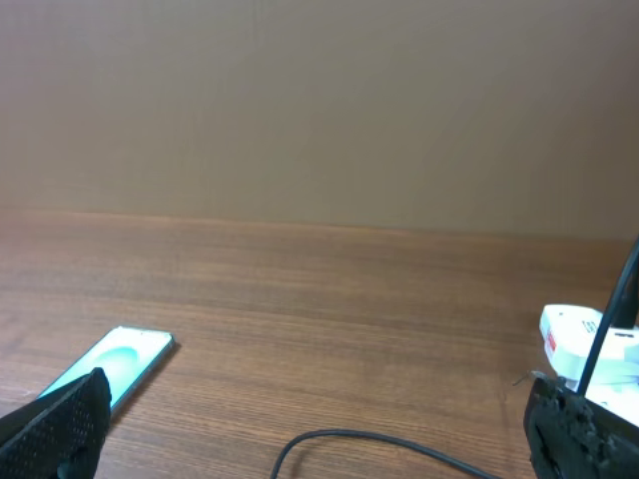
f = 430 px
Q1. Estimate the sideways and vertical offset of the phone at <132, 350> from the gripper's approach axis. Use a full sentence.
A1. Move the gripper 6.7 inches to the left and 7.1 inches down.

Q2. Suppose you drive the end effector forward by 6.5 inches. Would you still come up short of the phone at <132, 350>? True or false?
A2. true

